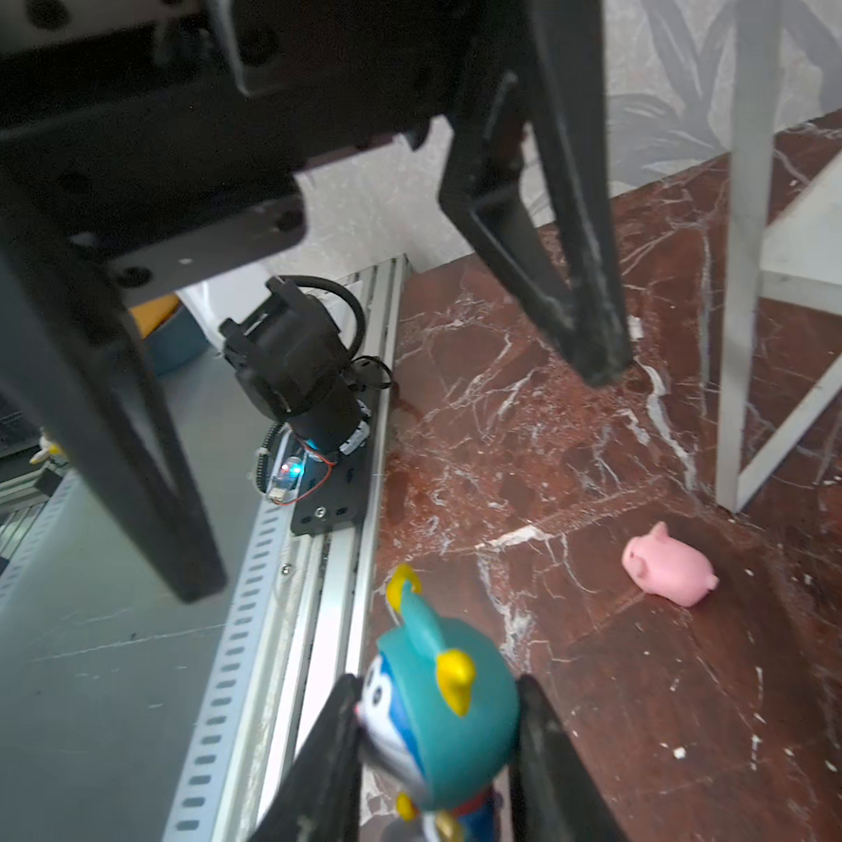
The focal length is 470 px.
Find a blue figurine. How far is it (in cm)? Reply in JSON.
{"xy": [436, 709], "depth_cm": 7.4}
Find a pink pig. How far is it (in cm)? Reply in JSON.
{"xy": [669, 568], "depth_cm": 25.9}
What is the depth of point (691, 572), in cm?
25.4
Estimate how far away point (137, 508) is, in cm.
7.2
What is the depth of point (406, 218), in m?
0.652
